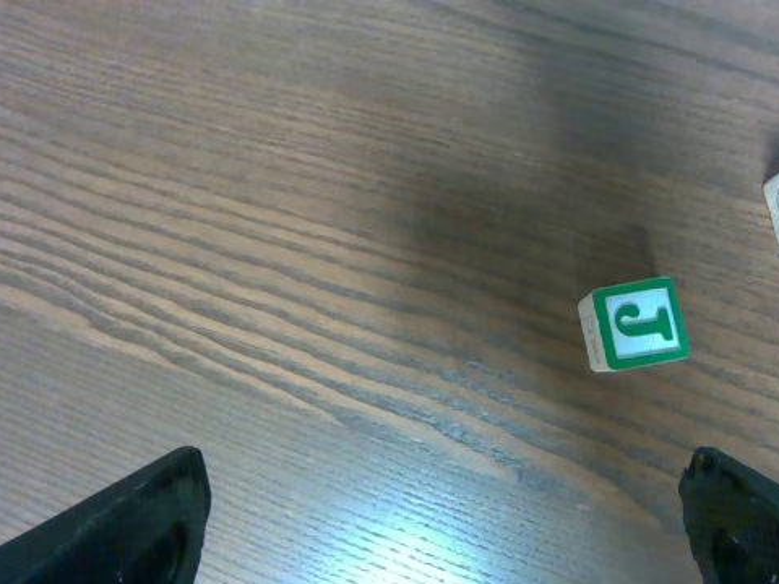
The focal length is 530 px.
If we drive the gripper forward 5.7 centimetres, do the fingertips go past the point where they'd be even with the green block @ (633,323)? nope
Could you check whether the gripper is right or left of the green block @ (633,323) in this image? left
